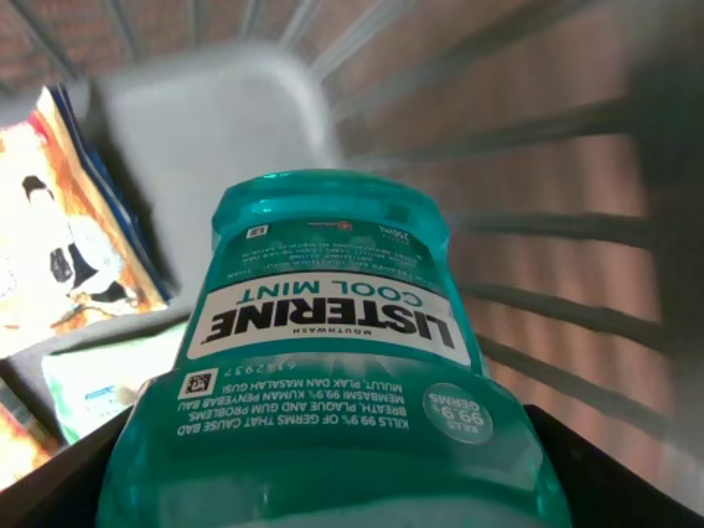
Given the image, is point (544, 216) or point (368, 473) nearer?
point (368, 473)

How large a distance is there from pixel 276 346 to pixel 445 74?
0.164 meters

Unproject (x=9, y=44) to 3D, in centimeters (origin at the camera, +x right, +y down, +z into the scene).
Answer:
(-15.4, -9.9, 20.4)

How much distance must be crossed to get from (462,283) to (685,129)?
13.2 centimetres

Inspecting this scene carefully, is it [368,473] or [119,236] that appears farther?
[119,236]

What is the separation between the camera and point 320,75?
0.305 metres

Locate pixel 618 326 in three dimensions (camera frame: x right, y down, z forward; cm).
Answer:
(9.2, 2.2, 17.0)

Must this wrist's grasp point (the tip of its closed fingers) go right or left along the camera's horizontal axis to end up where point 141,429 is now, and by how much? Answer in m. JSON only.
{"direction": "left", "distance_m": 0.025}

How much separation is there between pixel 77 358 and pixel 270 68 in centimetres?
22.0

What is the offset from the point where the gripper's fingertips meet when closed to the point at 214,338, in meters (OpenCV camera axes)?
(-0.019, -0.021, -0.010)

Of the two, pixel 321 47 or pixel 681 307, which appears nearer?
pixel 681 307

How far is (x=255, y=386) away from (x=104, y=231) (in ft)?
0.734

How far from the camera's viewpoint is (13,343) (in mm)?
243

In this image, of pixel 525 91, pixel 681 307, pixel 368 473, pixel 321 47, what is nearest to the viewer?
pixel 368 473

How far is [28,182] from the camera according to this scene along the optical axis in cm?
23.4

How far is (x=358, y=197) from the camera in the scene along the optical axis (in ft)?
0.375

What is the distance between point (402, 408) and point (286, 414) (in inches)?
0.65

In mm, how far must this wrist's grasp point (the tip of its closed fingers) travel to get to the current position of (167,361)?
221

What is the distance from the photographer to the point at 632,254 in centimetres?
15.6

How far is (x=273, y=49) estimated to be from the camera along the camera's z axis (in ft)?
0.982

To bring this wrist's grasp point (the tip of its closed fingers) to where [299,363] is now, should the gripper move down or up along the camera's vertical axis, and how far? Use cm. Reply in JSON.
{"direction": "up", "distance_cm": 1.8}

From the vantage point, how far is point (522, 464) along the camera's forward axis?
69 millimetres

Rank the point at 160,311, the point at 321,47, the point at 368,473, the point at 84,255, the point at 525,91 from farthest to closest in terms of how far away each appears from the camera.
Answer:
the point at 160,311, the point at 321,47, the point at 84,255, the point at 525,91, the point at 368,473

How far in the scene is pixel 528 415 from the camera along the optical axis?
0.285 feet

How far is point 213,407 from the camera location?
69 millimetres

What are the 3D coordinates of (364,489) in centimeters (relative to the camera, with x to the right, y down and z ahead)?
(0.1, 2.9, 6.0)
